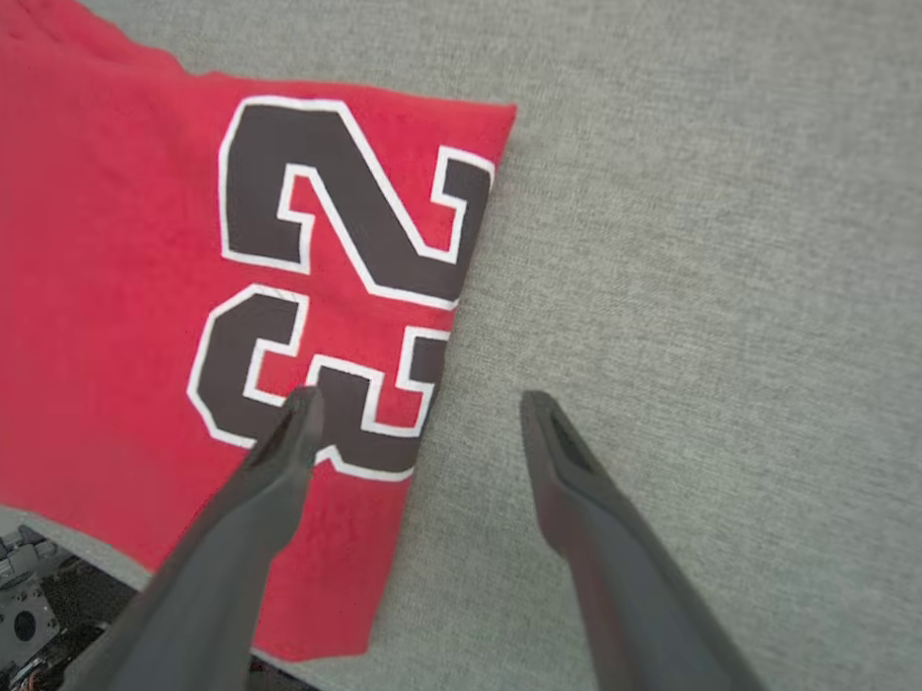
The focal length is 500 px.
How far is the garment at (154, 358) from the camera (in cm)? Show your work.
Actual span ~ 15.3 cm
Edge pixels: (104, 541), (232, 77)
Span in pixels = sqrt((232 - 104)**2 + (541 - 77)**2) = 481 px
Depth = focal length * actual span / span in pixels = 500 * 15.3 / 481 = 15.9 cm
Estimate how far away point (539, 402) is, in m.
0.10
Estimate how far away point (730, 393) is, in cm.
13.1
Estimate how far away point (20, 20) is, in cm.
16.7
